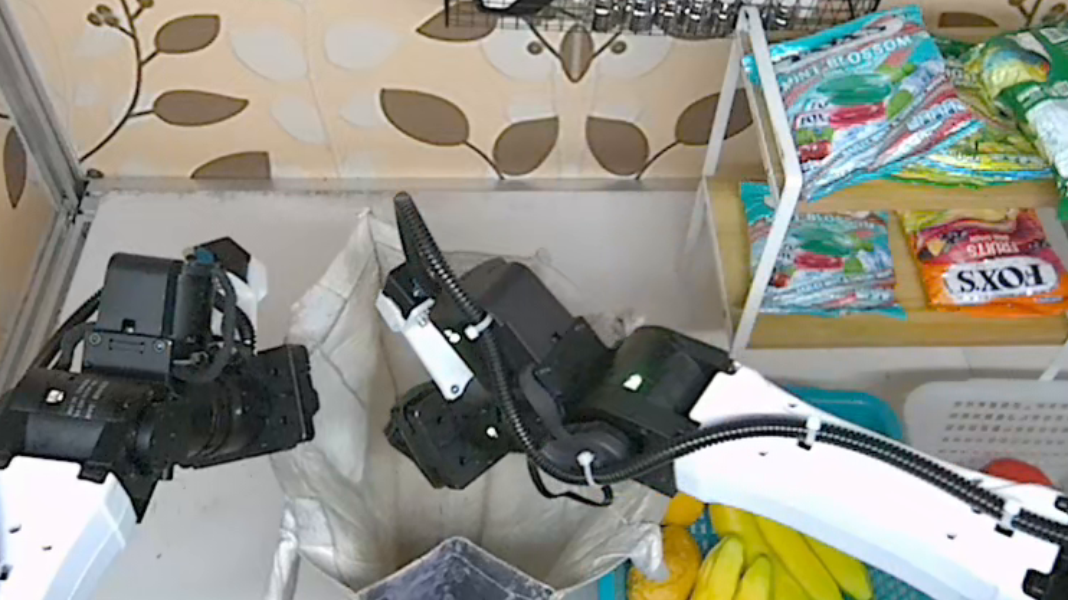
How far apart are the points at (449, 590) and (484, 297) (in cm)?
25.0
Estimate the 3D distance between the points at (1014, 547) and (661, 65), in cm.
75.6
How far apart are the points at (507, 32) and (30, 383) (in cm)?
71.7
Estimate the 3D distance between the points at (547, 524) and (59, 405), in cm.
46.5
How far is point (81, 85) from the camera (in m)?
1.152
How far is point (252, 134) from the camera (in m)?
1.203
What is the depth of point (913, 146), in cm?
72.6
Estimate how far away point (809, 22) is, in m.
0.888
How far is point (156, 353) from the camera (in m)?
0.580
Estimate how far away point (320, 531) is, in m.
0.696
